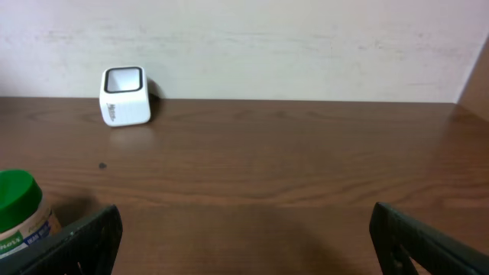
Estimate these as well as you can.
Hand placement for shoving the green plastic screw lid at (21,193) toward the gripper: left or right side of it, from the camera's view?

left

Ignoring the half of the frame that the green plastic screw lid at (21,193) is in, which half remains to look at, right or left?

right

